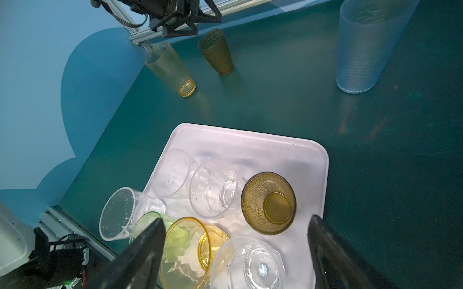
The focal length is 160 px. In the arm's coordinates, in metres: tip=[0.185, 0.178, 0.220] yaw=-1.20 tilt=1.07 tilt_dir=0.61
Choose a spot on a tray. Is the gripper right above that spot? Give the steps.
Tray: pixel (256, 153)
Spot straight below the gripper: (274, 232)
Gap right in the picture ≈ -0.032 m
Gap up in the picture ≈ 0.139 m
Picture right, in the arm's axes = (cos(yaw), sin(yaw)) = (cos(-1.20), sin(-1.20)) = (0.362, -0.932)
Picture up, in the arm's axes = (-sin(yaw), cos(yaw)) = (0.932, 0.362)
Move = gap right × picture right + gap up × picture up = -0.032 × (0.362, -0.932) + 0.139 × (0.932, 0.362) = (0.118, 0.080) m
Goal = tip + move = (0.185, 0.178) + (0.118, 0.080) = (0.303, 0.258) m
Distance to move = √(0.118² + 0.080²) = 0.143 m
Lined up (within 0.02 m)? 0.143 ≥ 0.02, so no
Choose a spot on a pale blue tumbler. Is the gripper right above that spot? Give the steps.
Pale blue tumbler: pixel (362, 48)
Spot straight below the gripper: (274, 232)
Gap right in the picture ≈ 0.168 m
Gap up in the picture ≈ 0.221 m
Picture right, in the arm's axes = (cos(yaw), sin(yaw)) = (cos(-1.20), sin(-1.20)) = (0.362, -0.932)
Picture up, in the arm's axes = (-sin(yaw), cos(yaw)) = (0.932, 0.362)
Move = gap right × picture right + gap up × picture up = 0.168 × (0.362, -0.932) + 0.221 × (0.932, 0.362) = (0.267, -0.077) m
Goal = tip + move = (0.185, 0.178) + (0.267, -0.077) = (0.452, 0.101) m
Distance to move = √(0.267² + (-0.077)²) = 0.278 m
Lined up (within 0.02 m)? 0.278 ≥ 0.02, so no
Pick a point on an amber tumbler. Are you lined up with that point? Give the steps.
Amber tumbler: pixel (213, 45)
Spot straight below the gripper: (274, 232)
Gap right in the picture ≈ -0.103 m
Gap up in the picture ≈ 0.407 m
Picture right, in the arm's axes = (cos(yaw), sin(yaw)) = (cos(-1.20), sin(-1.20)) = (0.362, -0.932)
Picture up, in the arm's axes = (-sin(yaw), cos(yaw)) = (0.932, 0.362)
Move = gap right × picture right + gap up × picture up = -0.103 × (0.362, -0.932) + 0.407 × (0.932, 0.362) = (0.342, 0.243) m
Goal = tip + move = (0.185, 0.178) + (0.342, 0.243) = (0.527, 0.421) m
Distance to move = √(0.342² + 0.243²) = 0.420 m
Lined up (within 0.02 m)? 0.420 ≥ 0.02, so no
